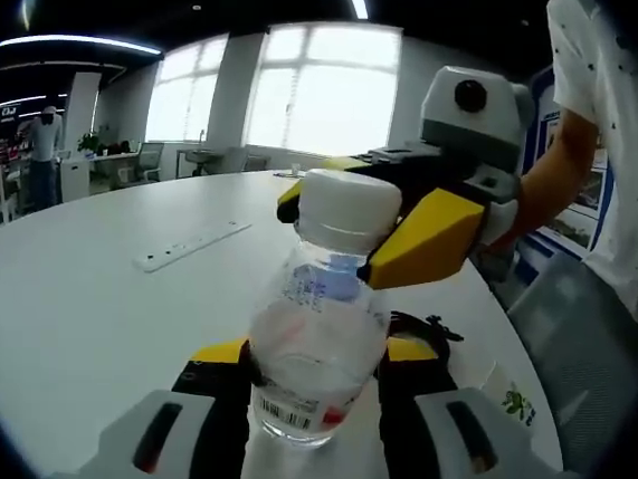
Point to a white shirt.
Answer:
(610, 140)

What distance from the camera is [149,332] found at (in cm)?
18.2

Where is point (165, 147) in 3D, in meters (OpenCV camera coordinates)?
(-2.494, -1.495, 3.031)

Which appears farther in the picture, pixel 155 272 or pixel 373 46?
pixel 373 46

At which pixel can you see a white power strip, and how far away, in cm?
[191, 246], 37.8 cm

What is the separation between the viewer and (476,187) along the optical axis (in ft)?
0.280

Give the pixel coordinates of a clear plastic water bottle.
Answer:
(321, 342)

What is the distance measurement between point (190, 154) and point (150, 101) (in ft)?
6.922

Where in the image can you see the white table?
(74, 307)

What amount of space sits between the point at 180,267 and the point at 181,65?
4.349 m

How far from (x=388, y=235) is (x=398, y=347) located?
59 mm

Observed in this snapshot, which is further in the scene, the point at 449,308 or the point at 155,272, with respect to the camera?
the point at 449,308

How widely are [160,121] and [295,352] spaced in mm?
4558

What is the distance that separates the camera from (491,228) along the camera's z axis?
0.082 m

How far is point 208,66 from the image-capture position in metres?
2.552

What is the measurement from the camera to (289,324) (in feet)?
0.240

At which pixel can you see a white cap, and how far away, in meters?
(348, 204), 0.063 meters

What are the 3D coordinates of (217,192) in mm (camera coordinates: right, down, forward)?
(-373, -172, 794)

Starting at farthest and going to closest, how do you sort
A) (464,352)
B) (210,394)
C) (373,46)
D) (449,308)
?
(373,46) → (449,308) → (464,352) → (210,394)

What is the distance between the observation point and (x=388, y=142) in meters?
2.260

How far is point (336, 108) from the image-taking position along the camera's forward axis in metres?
2.351

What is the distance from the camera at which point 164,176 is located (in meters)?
3.078
